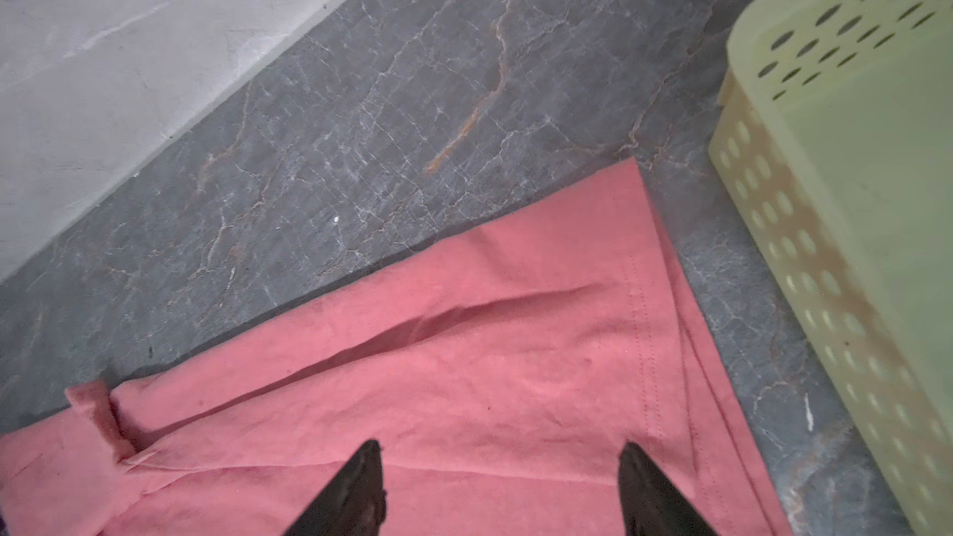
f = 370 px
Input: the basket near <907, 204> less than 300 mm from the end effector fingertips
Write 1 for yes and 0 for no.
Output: 1
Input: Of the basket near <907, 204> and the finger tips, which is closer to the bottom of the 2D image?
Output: the finger tips
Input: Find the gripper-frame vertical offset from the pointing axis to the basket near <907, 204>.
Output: up 30 mm
